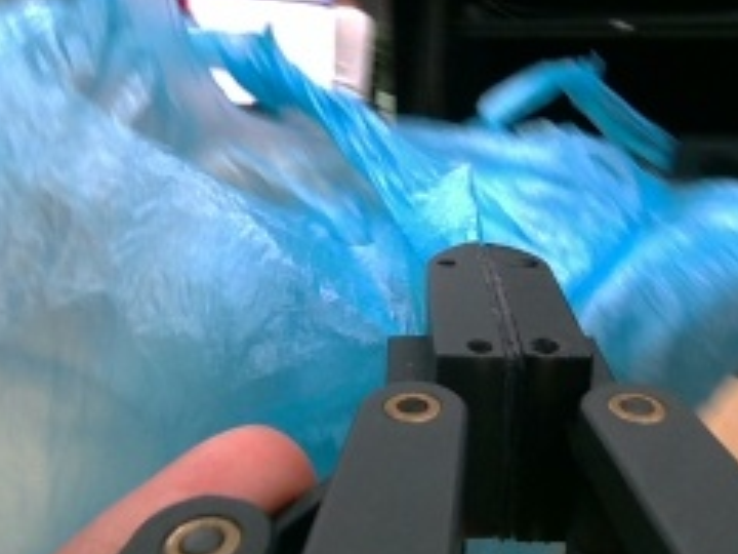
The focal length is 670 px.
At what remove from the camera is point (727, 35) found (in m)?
1.183

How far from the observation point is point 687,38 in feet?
4.104

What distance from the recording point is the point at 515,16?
1568 millimetres

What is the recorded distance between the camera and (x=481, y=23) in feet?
5.272

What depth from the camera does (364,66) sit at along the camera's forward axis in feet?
7.630

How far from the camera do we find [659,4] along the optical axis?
1.327 m

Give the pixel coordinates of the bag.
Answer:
(112, 300)
